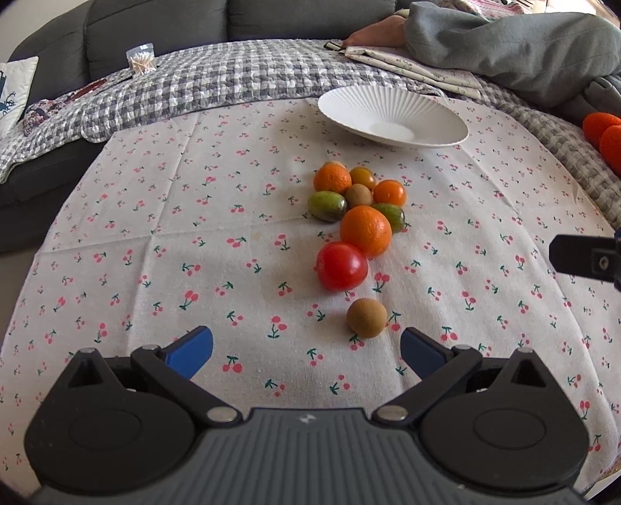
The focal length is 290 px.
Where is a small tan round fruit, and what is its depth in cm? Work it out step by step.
Pixel: (367, 316)
Edges: (351, 304), (382, 330)
Apparent size = √((382 − 351)² + (330 − 304)²) = 40 px
Real size ≈ 2.8 cm
Depth = focal length × real size ÷ apparent size = 290 × 2.8 ÷ 40 = 20.3 cm
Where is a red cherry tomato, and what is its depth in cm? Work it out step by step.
Pixel: (341, 267)
Edges: (332, 242), (350, 289)
Apparent size = √((350 − 332)² + (289 − 242)²) = 50 px
Real size ≈ 3.6 cm
Depth = focal length × real size ÷ apparent size = 290 × 3.6 ÷ 50 = 20.9 cm
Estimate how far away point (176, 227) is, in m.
0.269
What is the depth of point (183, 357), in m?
0.105
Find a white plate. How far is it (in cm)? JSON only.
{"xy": [391, 116], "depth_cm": 40.3}
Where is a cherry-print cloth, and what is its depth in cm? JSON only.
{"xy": [188, 225], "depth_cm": 27.1}
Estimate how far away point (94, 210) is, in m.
0.293
